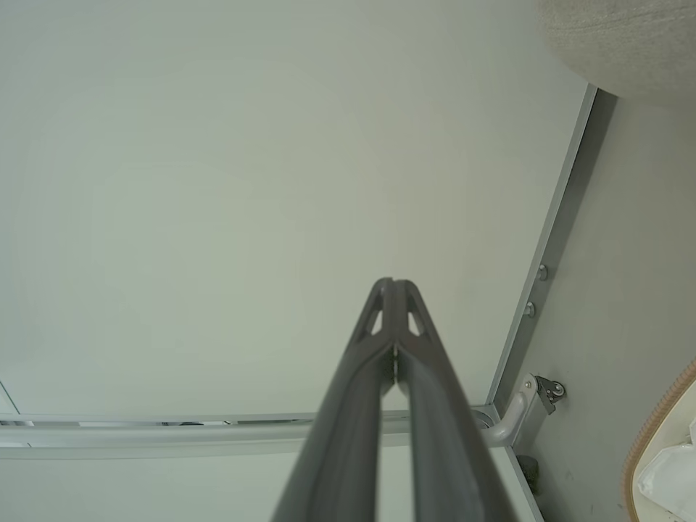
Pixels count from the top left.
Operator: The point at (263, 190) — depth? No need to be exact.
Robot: About 65 cm
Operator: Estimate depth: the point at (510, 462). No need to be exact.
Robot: About 76 cm
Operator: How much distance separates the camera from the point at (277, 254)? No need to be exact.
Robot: About 71 cm
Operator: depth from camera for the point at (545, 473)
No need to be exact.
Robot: About 77 cm
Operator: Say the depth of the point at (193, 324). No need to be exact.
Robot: About 77 cm
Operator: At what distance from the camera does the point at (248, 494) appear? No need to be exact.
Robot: About 70 cm
